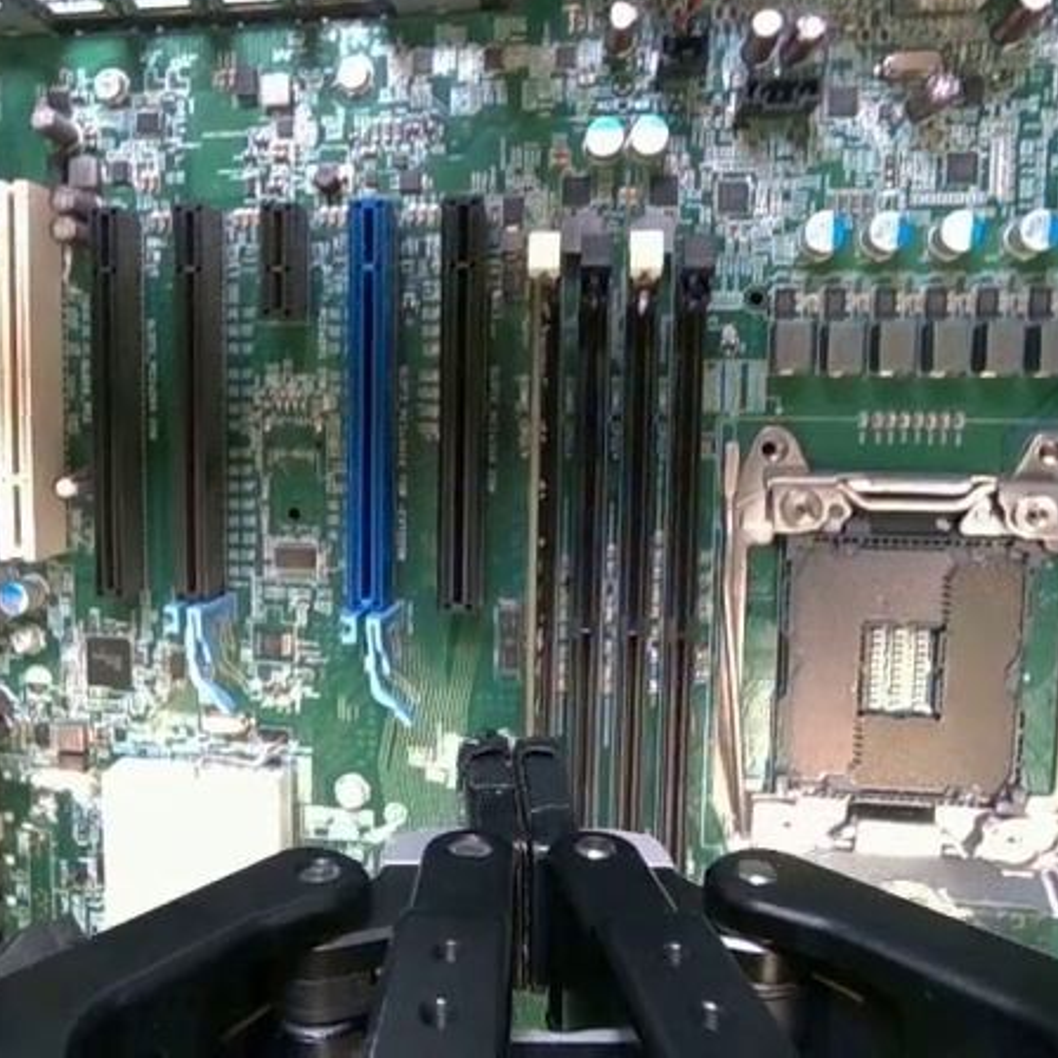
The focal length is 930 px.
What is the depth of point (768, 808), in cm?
20.1
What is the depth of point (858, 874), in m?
0.192
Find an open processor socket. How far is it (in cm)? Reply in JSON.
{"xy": [903, 655], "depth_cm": 19.7}
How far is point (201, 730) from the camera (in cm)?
22.3
